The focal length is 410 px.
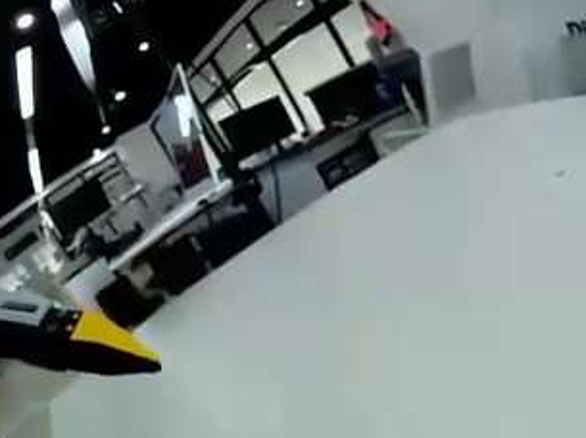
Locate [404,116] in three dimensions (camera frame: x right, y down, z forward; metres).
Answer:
(0.622, -0.608, 2.217)

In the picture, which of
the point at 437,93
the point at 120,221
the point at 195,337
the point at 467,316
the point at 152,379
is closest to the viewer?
the point at 467,316

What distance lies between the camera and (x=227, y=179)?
28.33 inches

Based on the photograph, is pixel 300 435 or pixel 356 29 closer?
pixel 300 435

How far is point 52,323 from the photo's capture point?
0.584ft

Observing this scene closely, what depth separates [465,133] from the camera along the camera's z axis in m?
0.828

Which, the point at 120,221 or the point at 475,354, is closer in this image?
the point at 475,354

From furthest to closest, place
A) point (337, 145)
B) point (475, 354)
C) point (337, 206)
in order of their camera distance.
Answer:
1. point (337, 145)
2. point (337, 206)
3. point (475, 354)

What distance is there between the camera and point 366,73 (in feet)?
9.744

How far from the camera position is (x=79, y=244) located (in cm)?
327.9

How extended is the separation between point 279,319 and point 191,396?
11.3 cm

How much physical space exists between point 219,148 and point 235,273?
0.900 feet

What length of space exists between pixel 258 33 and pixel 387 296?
383.0 centimetres

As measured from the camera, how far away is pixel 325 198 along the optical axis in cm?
78.7

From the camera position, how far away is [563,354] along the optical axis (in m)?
0.176

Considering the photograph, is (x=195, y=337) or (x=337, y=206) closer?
(x=195, y=337)

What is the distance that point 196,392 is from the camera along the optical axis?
318 millimetres

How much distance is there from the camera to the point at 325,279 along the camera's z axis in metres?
0.424

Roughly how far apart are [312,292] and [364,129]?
5.987 feet

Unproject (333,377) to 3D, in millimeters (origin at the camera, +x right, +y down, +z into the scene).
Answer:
(27, 105, 255)

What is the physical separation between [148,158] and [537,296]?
4749 mm

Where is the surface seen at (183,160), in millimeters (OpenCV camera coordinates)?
(-237, -136, 869)

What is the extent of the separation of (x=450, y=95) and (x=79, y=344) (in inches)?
67.33
